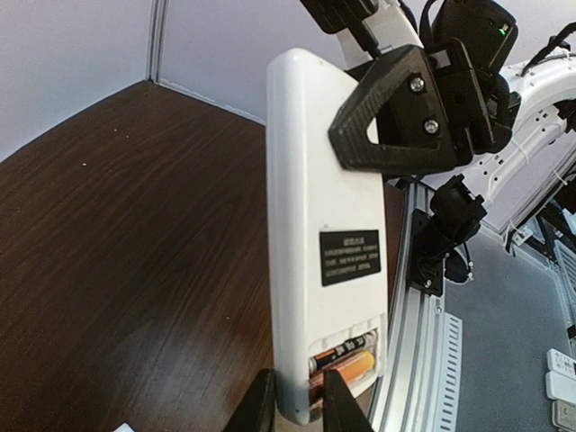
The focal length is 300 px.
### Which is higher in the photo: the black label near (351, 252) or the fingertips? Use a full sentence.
The black label near (351, 252) is higher in the photo.

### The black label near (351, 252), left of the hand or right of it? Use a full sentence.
Measured against the claw, the black label near (351, 252) lies right.

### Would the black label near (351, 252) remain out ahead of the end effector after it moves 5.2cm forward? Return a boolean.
false

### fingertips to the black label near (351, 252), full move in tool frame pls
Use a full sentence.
Measured from the fingertips in the gripper's own frame, the black label near (351, 252) lies 1.7cm right, 3.7cm up and 2.4cm forward.

